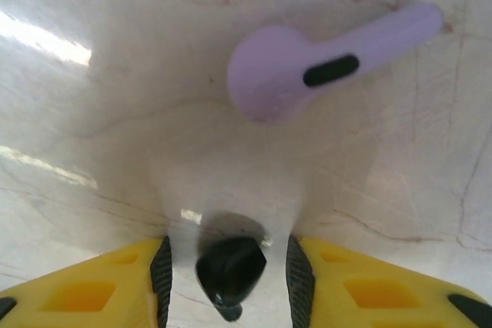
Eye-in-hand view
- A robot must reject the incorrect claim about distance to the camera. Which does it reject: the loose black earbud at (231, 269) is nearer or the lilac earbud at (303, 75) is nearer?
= the loose black earbud is nearer
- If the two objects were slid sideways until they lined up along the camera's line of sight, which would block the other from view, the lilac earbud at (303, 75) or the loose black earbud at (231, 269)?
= the lilac earbud
